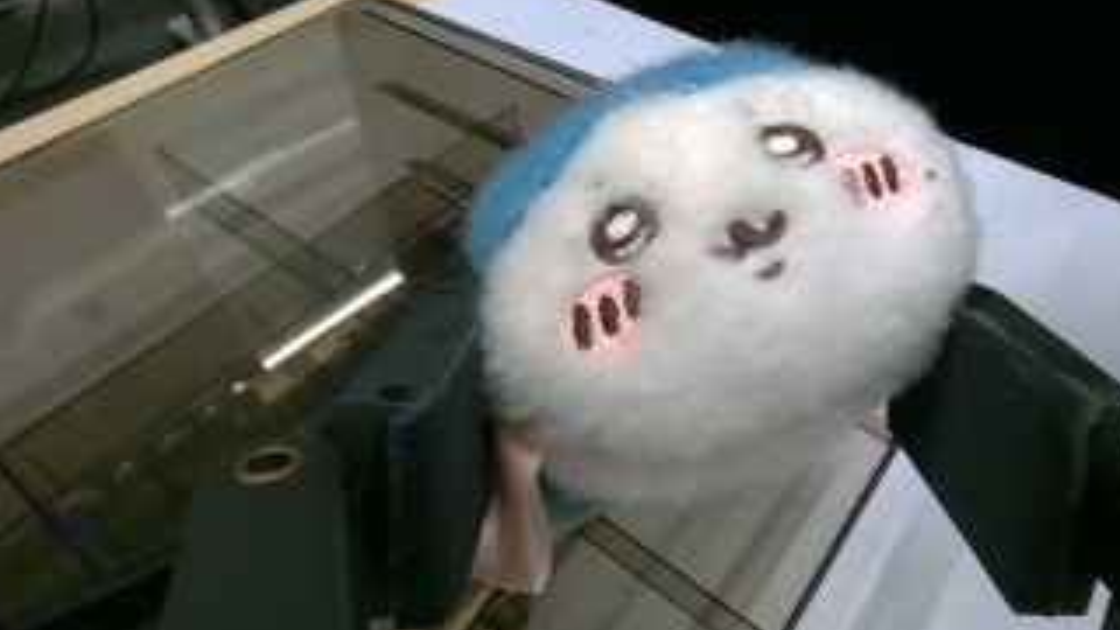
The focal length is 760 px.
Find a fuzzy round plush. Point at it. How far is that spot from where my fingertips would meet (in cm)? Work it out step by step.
Where the fingertips would meet: pixel (722, 335), depth ≈ 11.2 cm
Fuzzy round plush: pixel (722, 229), depth ≈ 8.3 cm
Ahead = object depth − fingertip depth = 8.3 − 11.2 = -2.9 cm
Right of the fingertips ≈ -0.2 cm
Down from the fingertips ≈ -1.2 cm
Distance = √(ahead² + right² + down²) = √((-2.9)² + (-0.2)² + (-1.2)²) = 3.1 cm
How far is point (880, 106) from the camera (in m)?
0.091
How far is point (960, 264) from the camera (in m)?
0.089
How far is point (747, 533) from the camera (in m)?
0.226
